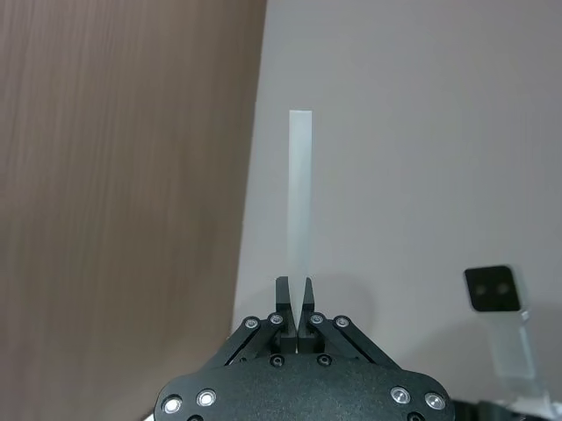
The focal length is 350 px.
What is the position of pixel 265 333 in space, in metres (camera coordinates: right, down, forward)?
(-0.007, 0.055, 0.156)

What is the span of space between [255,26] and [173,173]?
468 mm

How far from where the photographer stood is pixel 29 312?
35.5cm

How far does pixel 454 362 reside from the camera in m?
0.743

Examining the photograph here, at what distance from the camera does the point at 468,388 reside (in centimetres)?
73.4

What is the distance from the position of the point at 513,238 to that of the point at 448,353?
0.924 ft

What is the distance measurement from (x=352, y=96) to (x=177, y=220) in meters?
0.488

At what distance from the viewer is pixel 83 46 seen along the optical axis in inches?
15.06

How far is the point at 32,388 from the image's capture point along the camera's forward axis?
0.369m

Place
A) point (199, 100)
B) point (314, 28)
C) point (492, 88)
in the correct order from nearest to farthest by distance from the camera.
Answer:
point (199, 100)
point (492, 88)
point (314, 28)

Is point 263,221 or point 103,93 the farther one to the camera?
point 263,221

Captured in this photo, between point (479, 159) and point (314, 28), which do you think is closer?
point (479, 159)

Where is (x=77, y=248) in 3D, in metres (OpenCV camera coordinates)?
(-0.239, 0.043, 0.404)

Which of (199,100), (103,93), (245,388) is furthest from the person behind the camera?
(199,100)

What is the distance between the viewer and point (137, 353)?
530 millimetres

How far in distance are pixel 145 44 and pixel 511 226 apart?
0.753 metres

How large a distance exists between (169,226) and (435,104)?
1.999 feet

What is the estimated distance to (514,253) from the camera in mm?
706

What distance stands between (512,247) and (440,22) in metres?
0.507

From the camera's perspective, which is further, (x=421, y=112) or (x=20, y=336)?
(x=421, y=112)

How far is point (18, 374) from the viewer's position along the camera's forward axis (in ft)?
1.153

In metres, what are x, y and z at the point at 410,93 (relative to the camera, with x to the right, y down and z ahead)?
(0.290, -0.264, 0.763)

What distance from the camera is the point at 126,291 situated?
49.1cm
